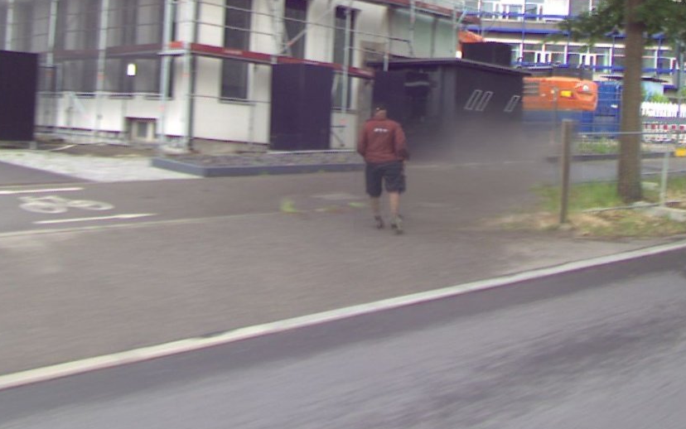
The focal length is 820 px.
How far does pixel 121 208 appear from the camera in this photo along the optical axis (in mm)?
9770

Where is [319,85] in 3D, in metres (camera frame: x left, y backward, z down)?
(0.53, -17.91, -2.71)

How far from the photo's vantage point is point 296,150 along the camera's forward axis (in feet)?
56.6

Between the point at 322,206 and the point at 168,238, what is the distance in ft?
9.97

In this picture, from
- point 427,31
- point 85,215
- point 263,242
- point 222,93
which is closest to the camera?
point 263,242

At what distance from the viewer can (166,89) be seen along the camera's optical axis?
17.7m

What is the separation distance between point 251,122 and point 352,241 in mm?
11509

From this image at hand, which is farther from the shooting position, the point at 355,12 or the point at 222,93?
the point at 355,12

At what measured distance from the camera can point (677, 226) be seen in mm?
11058

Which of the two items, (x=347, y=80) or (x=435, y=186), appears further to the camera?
(x=347, y=80)

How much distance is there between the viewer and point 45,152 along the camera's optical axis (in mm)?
16186

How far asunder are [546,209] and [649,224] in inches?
55.0

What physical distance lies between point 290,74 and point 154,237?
32.8ft

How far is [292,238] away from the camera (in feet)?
28.8

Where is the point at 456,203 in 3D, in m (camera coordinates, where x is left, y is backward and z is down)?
(-1.56, -11.55, -0.16)

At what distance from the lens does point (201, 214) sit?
31.8 ft

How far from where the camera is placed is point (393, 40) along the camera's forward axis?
23295 millimetres

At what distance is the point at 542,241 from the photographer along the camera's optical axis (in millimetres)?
9662

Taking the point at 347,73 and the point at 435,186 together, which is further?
the point at 347,73

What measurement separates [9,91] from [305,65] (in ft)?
20.7

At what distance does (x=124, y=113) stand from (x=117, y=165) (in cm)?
639

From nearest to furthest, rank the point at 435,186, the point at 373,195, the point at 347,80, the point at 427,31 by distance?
the point at 435,186 → the point at 373,195 → the point at 347,80 → the point at 427,31

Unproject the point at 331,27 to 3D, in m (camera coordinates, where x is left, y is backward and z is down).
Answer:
(0.31, -21.81, -4.84)
